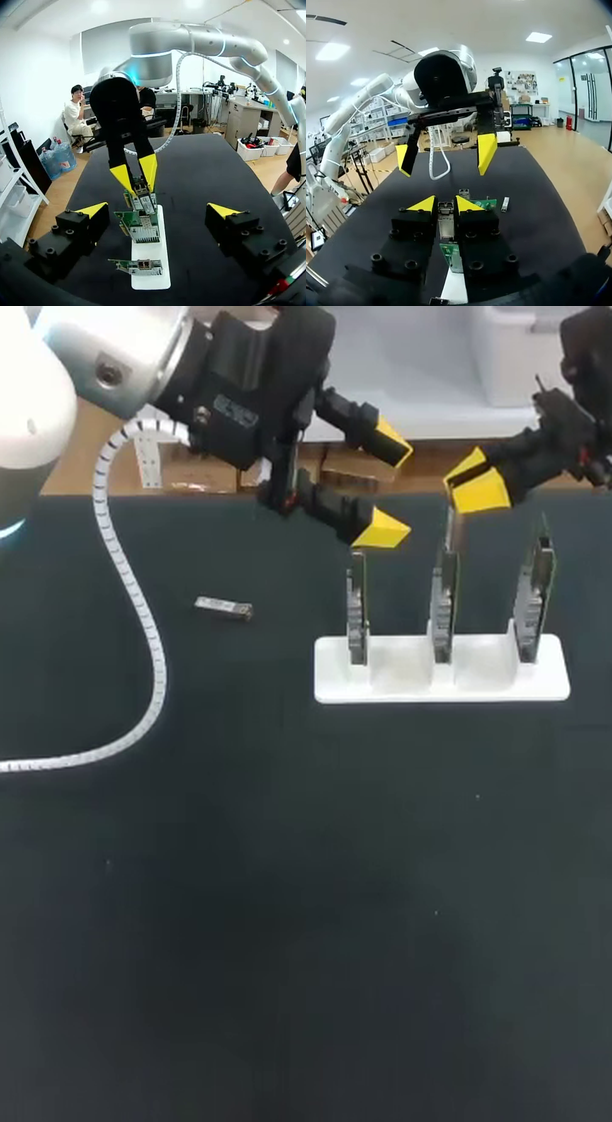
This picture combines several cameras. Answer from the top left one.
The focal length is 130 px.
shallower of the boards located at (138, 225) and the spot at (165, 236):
boards located at (138, 225)
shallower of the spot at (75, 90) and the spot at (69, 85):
spot at (75, 90)
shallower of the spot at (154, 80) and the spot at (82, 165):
spot at (154, 80)
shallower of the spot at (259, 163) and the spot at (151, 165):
spot at (151, 165)
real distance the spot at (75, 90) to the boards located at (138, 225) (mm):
2155
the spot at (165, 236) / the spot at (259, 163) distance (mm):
1963
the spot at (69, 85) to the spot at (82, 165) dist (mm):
1980
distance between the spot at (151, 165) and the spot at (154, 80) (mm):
195
